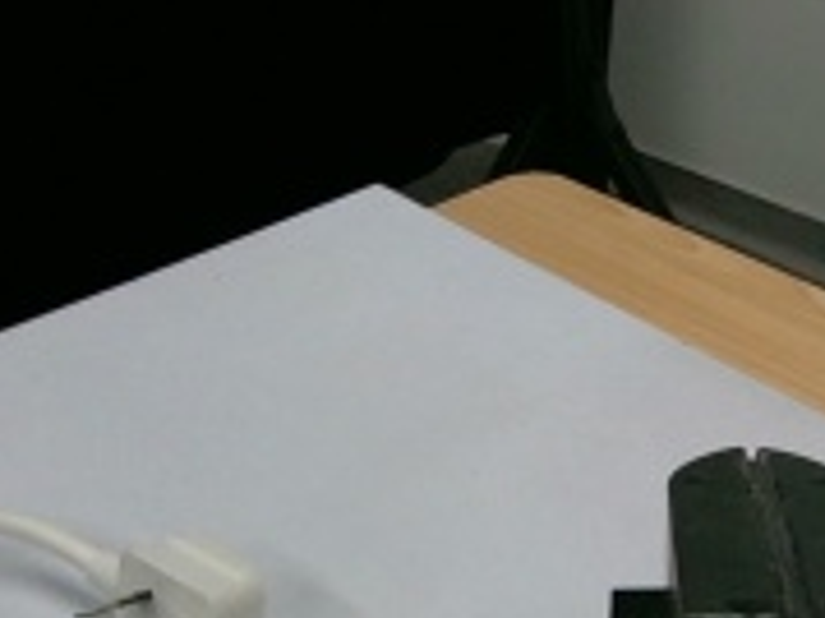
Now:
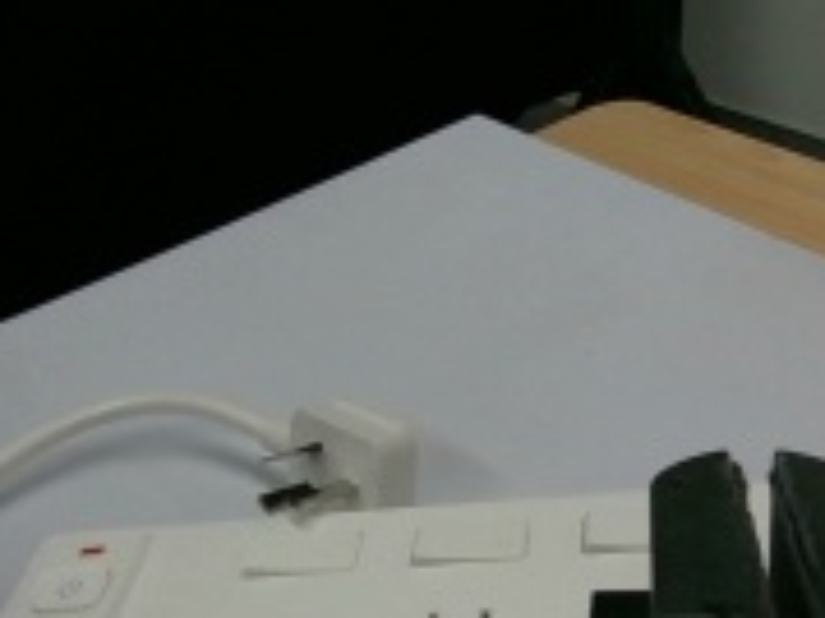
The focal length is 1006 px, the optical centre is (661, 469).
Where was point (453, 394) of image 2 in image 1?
[321, 515]
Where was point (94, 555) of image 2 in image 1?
out of view
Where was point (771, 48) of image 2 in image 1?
[702, 102]
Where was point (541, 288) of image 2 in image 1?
[429, 390]
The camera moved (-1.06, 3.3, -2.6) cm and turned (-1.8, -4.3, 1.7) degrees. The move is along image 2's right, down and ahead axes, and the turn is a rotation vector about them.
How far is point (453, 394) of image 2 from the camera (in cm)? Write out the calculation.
In image 1: (321, 515)
Lens distortion: small
Corrected for the turn = (321, 515) rotated by (1.8, 4.3, -1.7) degrees = (405, 491)
Parallax in y = 491 - 394 = 97 px
Pixels from centre = 491 - 469 = 22 px
Depth = (focal length × move down - pixels from centre × move ahead) / parallax = (1006 × 3.3 - 22 × (-2.6)) / 97 = (3319.8 - (-57.2)) / 97 = 3377 / 97 = 34.8 cm
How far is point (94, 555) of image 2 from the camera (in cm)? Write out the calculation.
In image 1: out of view, so can't triangulate
Depth by eye ≈ 26.6 cm
